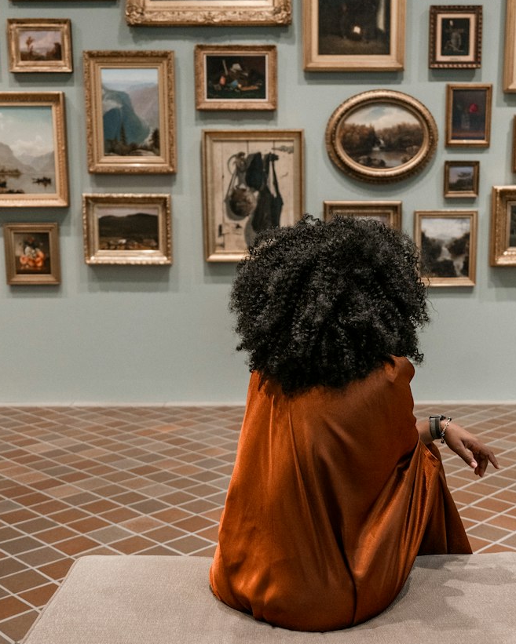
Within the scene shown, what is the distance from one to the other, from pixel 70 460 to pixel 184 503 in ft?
4.41

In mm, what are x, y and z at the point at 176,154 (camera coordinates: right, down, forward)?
(-755, -1553, 7635)

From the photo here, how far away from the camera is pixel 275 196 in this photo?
25.0 ft

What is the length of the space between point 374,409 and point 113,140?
581 cm

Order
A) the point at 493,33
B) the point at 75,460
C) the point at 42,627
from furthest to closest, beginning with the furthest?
the point at 493,33, the point at 75,460, the point at 42,627

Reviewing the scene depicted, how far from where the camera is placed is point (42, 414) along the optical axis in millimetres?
7507

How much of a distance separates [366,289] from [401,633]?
3.36ft

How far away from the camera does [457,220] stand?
762cm

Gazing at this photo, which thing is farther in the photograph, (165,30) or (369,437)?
(165,30)

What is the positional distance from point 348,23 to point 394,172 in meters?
1.39

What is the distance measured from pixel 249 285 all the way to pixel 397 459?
0.71 meters

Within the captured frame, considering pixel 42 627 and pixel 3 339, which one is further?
pixel 3 339

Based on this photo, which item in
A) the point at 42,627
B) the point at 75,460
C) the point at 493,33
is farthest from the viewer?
the point at 493,33

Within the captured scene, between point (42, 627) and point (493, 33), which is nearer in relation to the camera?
point (42, 627)

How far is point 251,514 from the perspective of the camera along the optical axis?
94.5 inches

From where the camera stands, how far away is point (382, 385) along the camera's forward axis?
241 cm

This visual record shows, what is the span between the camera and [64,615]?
7.71 ft

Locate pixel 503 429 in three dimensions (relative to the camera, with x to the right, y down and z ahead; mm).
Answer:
(2088, 916, 6742)

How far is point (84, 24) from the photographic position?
7561 millimetres

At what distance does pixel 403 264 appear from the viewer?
2555 millimetres

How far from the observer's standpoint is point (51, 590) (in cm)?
382

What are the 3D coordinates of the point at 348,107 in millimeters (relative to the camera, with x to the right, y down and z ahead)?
(829, -1951, 7487)

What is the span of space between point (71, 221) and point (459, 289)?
3767 mm
